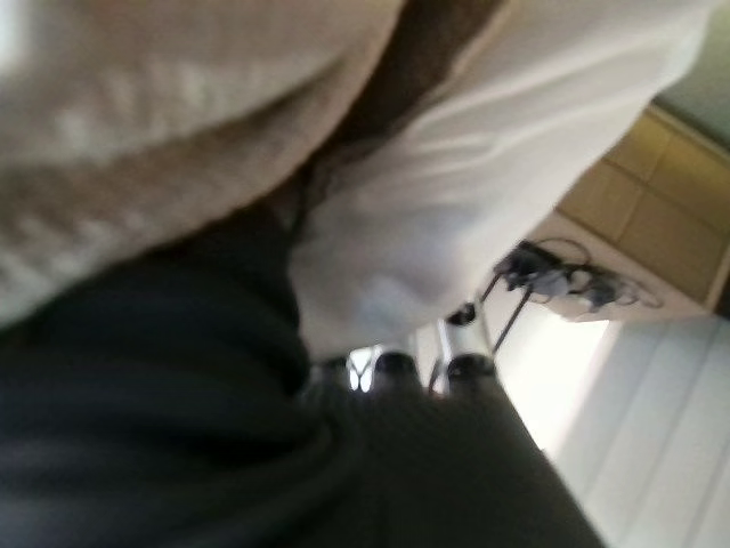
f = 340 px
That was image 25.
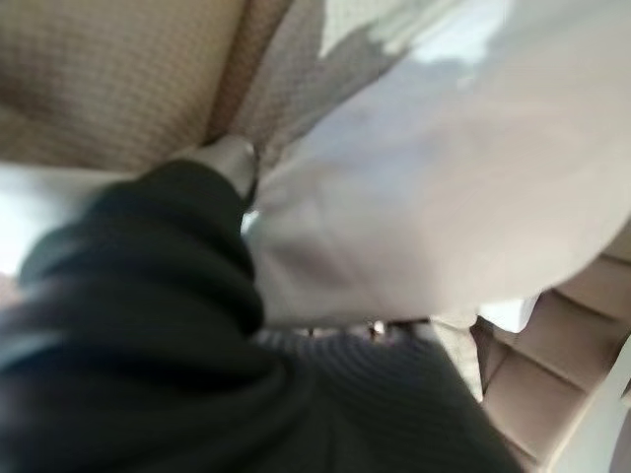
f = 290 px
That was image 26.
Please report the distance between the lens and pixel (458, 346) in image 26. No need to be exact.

The photo places pixel (458, 346) in image 26 at a depth of 0.78 m.

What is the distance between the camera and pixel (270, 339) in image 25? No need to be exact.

Seen from the camera, pixel (270, 339) in image 25 lies at a depth of 0.06 m.

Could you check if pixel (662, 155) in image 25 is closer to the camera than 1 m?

Yes

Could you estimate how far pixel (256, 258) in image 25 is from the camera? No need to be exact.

The scene depth at pixel (256, 258) in image 25 is 0.07 m.

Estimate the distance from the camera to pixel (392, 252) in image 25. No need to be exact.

Along the camera's viewing axis, pixel (392, 252) in image 25 is 0.10 m out.

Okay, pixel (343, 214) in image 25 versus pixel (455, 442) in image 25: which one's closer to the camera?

Between pixel (343, 214) in image 25 and pixel (455, 442) in image 25, the one closer to the camera is pixel (455, 442) in image 25.

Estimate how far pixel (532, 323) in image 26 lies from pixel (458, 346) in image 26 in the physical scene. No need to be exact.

The estimated distance from pixel (532, 323) in image 26 to pixel (458, 346) in image 26 is 0.20 m.

